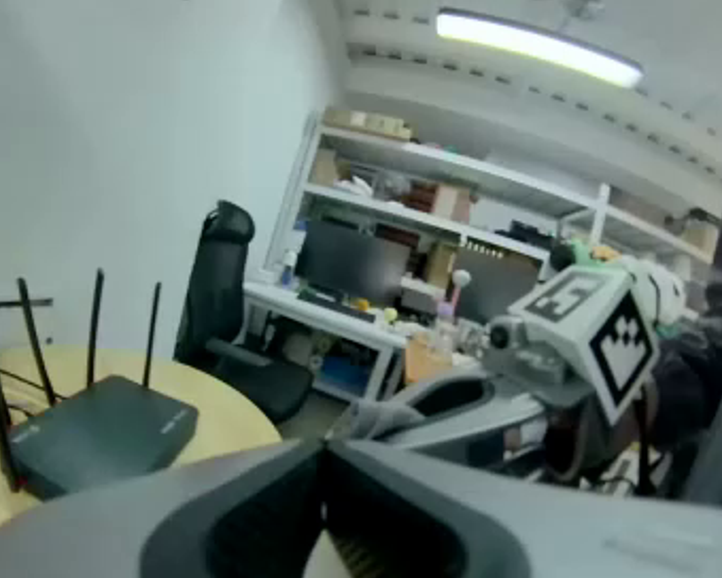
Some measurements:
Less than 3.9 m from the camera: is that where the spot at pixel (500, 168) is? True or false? true
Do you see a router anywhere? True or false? true
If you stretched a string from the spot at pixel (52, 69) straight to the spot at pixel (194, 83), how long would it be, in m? 0.40
